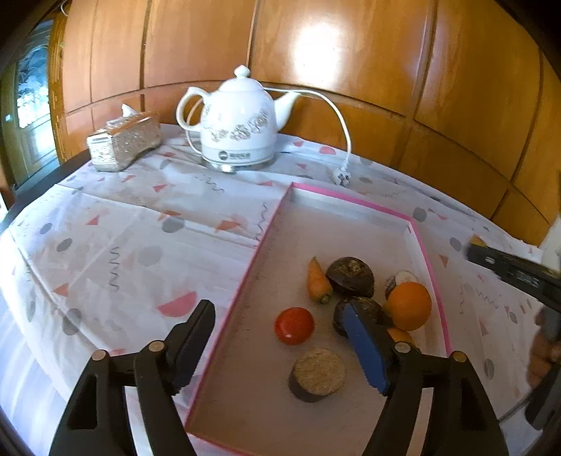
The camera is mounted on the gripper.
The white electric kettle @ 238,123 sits 30.5 cm from the camera.
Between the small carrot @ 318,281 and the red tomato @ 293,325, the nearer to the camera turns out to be the red tomato.
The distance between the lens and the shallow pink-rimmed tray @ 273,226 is 22.8 cm.
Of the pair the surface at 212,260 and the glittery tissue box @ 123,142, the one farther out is the glittery tissue box @ 123,142.
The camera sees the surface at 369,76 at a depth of 32.2 cm.
